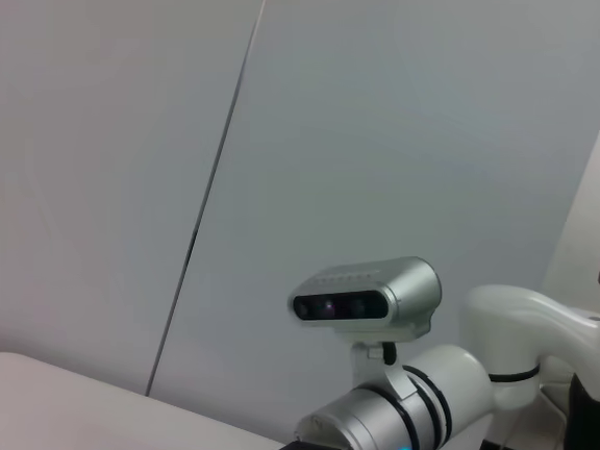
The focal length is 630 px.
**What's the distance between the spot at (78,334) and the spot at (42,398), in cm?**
approx. 10.4 centimeters

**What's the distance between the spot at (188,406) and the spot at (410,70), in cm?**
approx. 46.0 centimeters

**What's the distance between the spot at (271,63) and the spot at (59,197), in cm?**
approx. 28.8 centimeters

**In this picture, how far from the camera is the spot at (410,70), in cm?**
approx. 68.4 centimeters

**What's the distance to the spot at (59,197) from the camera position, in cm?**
approx. 73.4 centimeters

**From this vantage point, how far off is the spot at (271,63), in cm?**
approx. 69.6 centimeters

